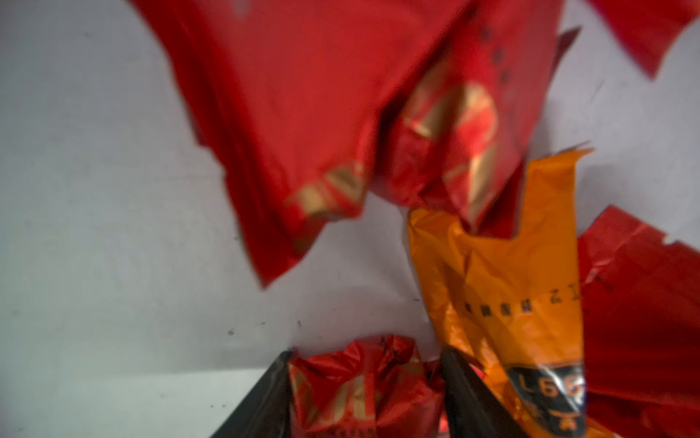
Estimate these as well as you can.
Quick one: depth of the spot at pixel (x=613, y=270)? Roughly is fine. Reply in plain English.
It's about 9 centimeters away.
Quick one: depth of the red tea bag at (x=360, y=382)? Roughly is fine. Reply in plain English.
It's about 8 centimeters away.
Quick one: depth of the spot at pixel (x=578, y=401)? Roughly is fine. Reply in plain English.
It's about 7 centimeters away.
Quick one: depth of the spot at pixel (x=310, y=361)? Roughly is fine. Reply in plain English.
It's about 9 centimeters away.
